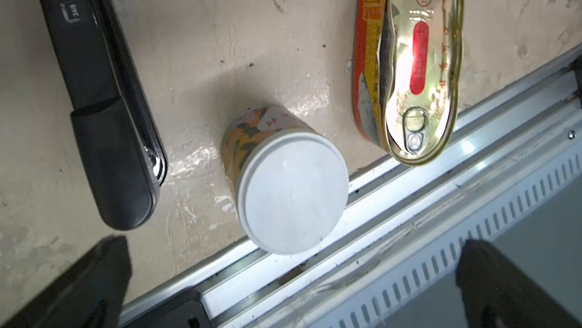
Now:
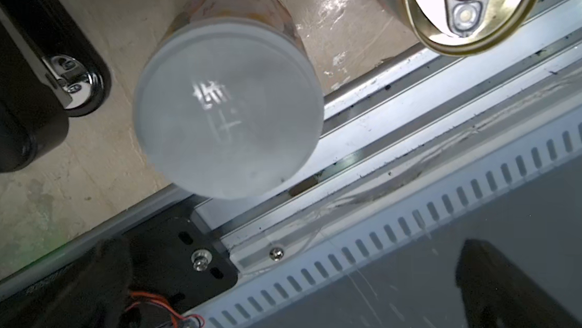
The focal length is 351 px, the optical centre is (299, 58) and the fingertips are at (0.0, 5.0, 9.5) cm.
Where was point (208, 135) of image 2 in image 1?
[285, 201]
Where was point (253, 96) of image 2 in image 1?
[313, 178]
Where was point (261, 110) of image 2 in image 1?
[316, 187]
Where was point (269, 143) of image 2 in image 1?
[317, 210]
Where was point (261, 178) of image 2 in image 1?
[308, 237]
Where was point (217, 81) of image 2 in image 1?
[297, 166]
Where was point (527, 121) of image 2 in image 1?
[447, 220]
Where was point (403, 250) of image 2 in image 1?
out of view
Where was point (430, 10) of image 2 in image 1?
[395, 135]
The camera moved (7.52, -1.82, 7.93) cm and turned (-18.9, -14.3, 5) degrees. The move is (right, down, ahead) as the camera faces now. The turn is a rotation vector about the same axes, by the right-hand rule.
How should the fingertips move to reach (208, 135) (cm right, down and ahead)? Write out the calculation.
In image 1: (285, 201)
Lens distortion: small
Without the rotation = (285, 201) rotated by (18.9, 14.3, -5) degrees = (379, 76)
Parallax in x = 379 - 208 = 171 px
Pixels from centre = 379 - 299 = 80 px
Depth = (focal length × move right - pixels from centre × move ahead) / parallax = (351 × 7.52 - 80 × 7.93) / 171 = (2639.52 - 634.4) / 171 = 2005.12 / 171 = 11.7 cm
Right of the camera ≈ -3.0 cm
Down from the camera ≈ 2.4 cm
From the fingertips = (right, down, depth) - fingertips = (-3.0, 2.4, 11.7) - (0.0, 5.0, 9.5) = (-3.0, -2.6, 2.2) cm
Between the fingers? no
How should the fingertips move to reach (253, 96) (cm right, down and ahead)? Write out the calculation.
In image 1: (313, 178)
Lens distortion: small
Without the rotation = (313, 178) rotated by (18.9, 14.3, -5) degrees = (406, 54)
Parallax in x = 406 - 253 = 153 px
Pixels from centre = 406 - 299 = 107 px
Depth = (focal length × move right - pixels from centre × move ahead) / parallax = (351 × 7.52 - 107 × 7.93) / 153 = (2639.52 - 848.51) / 153 = 1791.01 / 153 = 11.7 cm
Right of the camera = (x - centre x) × depth / focal length = (253 - 299) × 11.7 / 351 = -1.5 cm
Down from the camera = (y - centre y) × depth / focal length = (96 - 58) × 11.7 / 351 = 1.3 cm
From the fingertips = (right, down, depth) - fingertips = (-1.5, 1.3, 11.7) - (0.0, 5.0, 9.5) = (-1.5, -3.7, 2.2) cm
Between the fingers? no
